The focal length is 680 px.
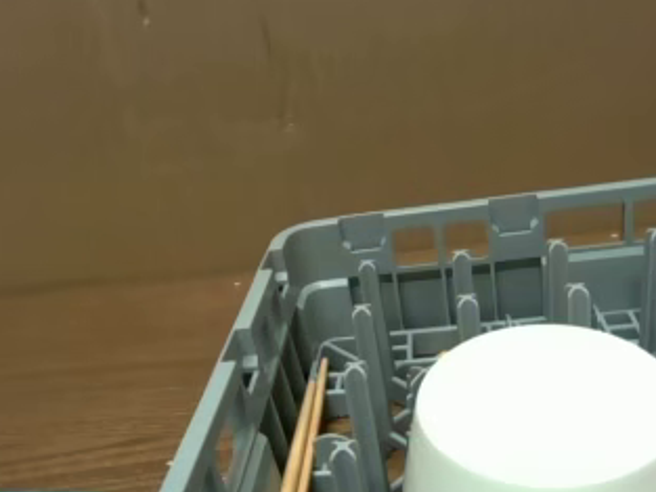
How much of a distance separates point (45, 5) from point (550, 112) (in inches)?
17.11

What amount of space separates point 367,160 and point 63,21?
28.6 centimetres

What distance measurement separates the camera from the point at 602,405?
24.0 cm

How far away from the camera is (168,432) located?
43.4 centimetres

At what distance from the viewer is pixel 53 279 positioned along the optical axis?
2.289 ft

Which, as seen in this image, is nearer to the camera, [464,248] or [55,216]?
[464,248]

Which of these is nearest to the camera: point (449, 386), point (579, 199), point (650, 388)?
point (650, 388)

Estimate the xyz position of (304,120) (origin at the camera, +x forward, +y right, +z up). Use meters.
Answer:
(0.597, -0.020, 0.108)

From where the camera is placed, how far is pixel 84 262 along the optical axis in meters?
0.684

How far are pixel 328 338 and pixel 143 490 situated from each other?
15.4 cm

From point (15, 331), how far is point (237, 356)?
0.394 m

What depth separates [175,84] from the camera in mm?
601

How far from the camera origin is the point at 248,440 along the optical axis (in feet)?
1.000

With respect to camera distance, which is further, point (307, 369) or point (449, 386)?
point (307, 369)

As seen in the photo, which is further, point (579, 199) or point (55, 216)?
point (55, 216)

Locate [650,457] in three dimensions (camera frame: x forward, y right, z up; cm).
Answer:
(21.9, 10.7, -7.0)

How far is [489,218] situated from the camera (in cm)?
42.7

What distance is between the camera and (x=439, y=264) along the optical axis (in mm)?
435

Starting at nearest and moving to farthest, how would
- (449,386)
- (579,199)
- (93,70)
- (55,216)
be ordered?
(449,386) → (579,199) → (93,70) → (55,216)

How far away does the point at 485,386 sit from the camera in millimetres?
262

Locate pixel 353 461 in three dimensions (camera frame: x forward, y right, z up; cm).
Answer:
(24.5, 0.9, -7.9)

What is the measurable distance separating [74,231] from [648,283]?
51.9 cm

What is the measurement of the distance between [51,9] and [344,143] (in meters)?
0.274
